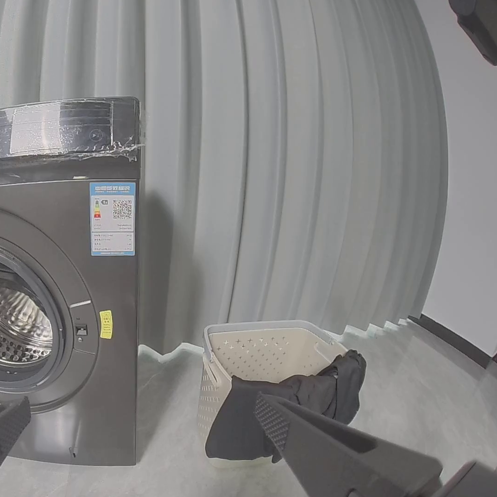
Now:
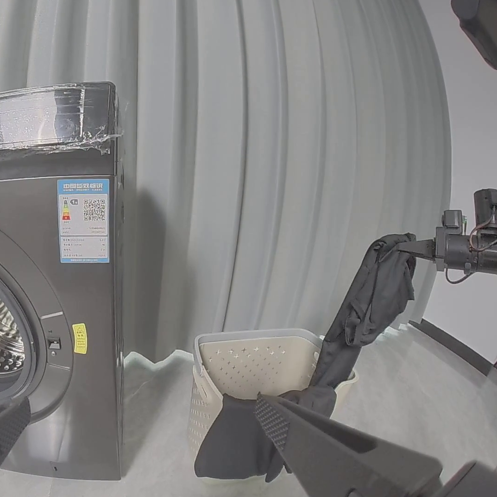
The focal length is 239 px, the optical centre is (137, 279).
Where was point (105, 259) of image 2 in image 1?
[131, 252]
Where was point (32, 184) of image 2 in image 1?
[66, 186]
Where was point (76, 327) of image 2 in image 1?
[103, 314]
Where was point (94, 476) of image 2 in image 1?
[110, 462]
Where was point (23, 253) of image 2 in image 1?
[56, 247]
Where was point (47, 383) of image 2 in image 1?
[71, 369]
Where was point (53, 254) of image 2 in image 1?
[84, 248]
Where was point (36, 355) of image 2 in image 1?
[63, 341]
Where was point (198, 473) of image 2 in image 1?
[209, 454]
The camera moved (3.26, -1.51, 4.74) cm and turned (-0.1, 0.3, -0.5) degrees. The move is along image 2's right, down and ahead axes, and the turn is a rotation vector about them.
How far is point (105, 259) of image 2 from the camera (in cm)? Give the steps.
Same point in image 1: (131, 252)
Lens distortion: small
With the camera's turn undone = (131, 252) rotated by (0.1, -0.3, 0.5) degrees = (130, 252)
Shift in x = 130 - 105 = 25 px
Pixels from centre = 130 - 137 = -7 px
Depth = (focal length * move right - pixels from centre * move ahead) / shift = (239 * 3.26 - (-7) * 4.74) / 25 = (779.14 - (-33.18)) / 25 = 812.32 / 25 = 32.5 cm
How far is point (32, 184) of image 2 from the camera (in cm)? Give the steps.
Same point in image 1: (66, 186)
Lens distortion: too large to triangulate
Depth ~ 28.9 cm
